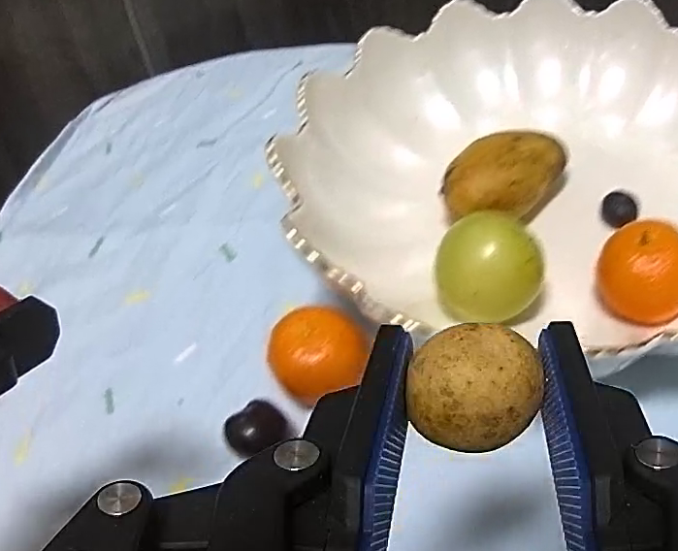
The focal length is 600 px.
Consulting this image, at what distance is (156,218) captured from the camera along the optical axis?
0.38 m

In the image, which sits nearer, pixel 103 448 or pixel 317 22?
pixel 103 448

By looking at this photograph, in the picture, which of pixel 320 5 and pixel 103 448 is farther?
pixel 320 5

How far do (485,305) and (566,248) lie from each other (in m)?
0.07

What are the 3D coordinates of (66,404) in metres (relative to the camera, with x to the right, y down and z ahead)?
(-0.149, 0.072, 0.295)

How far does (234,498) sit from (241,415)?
0.18m

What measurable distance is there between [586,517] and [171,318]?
282 mm

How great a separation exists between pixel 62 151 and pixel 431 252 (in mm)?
337

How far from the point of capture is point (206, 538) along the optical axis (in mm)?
74

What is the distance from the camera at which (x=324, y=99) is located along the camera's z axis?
12.94 inches

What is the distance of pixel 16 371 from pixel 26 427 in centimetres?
17.4

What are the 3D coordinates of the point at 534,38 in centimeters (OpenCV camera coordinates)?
(12.6, -15.6, 35.6)

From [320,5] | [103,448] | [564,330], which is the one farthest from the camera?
[320,5]

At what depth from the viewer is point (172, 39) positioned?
0.56 metres

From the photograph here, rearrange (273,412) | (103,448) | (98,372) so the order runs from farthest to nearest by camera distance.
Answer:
1. (98,372)
2. (103,448)
3. (273,412)

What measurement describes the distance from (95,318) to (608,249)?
0.914ft

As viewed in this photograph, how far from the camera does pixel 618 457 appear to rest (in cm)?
7.5

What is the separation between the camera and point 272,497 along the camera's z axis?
75mm

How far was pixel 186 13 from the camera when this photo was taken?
0.55 m

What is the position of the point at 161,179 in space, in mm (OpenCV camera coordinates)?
(-128, -63, 409)

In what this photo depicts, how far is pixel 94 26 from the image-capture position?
1.709ft

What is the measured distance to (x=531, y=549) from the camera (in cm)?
20.0

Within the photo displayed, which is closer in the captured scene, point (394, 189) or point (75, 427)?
point (75, 427)
